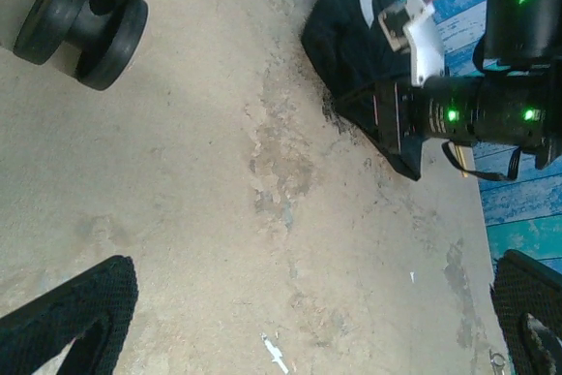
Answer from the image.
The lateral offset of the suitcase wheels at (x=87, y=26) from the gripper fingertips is 0.114 metres left.
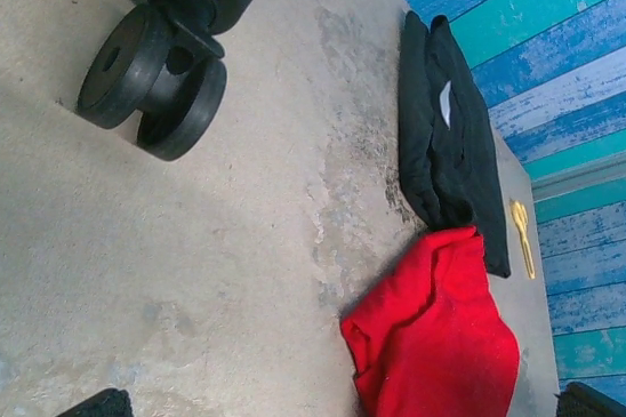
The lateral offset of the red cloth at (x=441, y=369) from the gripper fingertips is 0.085 metres right.
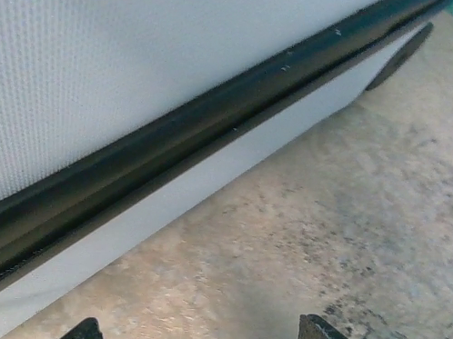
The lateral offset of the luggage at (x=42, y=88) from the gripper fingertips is 0.033 metres left.
